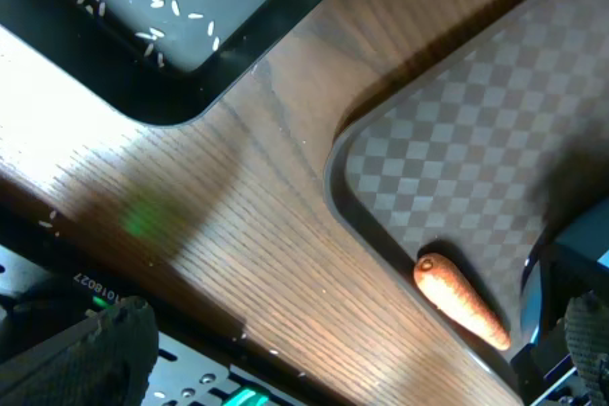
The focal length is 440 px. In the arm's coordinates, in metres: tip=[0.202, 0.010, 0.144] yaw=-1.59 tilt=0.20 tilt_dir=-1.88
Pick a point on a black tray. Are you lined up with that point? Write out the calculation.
Black tray: pixel (88, 43)
Going straight down, the gripper lands at: (300, 87)
Gap right in the image: about -0.090 m
Gap up in the image: about 0.029 m
Image right, in the arm's axes = (cos(yaw), sin(yaw)) = (cos(-1.59), sin(-1.59)) = (-0.019, -1.000)
Image up, in the arm's axes = (-sin(yaw), cos(yaw)) = (1.000, -0.019)
Move = gap right * image right + gap up * image up = -0.090 * (-0.019, -1.000) + 0.029 * (1.000, -0.019) = (0.031, 0.089) m
Goal = tip + move = (0.202, 0.010) + (0.031, 0.089) = (0.233, 0.099) m
Distance to move = sqrt(0.031^2 + 0.089^2) = 0.094 m
Lined up (within 0.02 m)? 0.094 >= 0.02, so no
